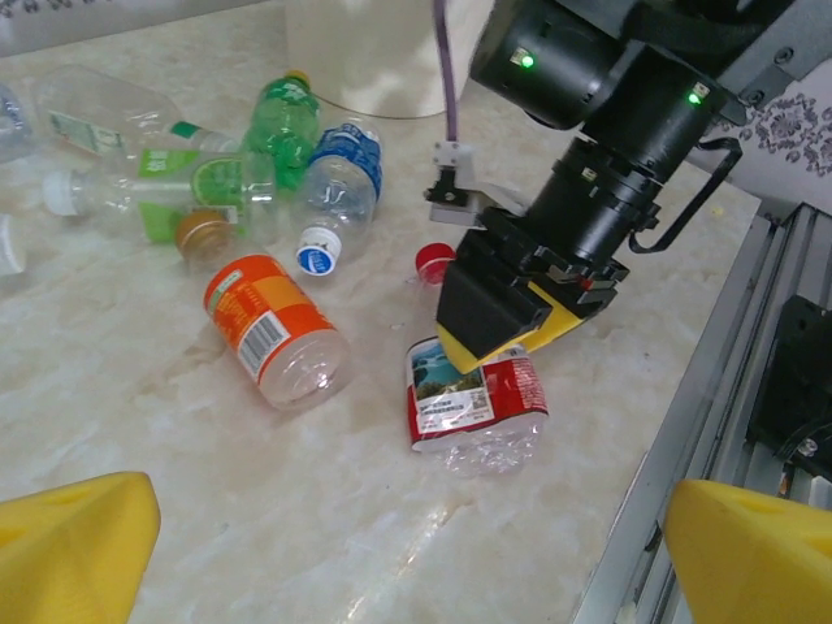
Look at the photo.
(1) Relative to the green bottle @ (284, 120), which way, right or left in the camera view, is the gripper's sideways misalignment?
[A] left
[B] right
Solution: B
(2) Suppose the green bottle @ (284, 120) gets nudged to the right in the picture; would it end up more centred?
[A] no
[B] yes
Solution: B
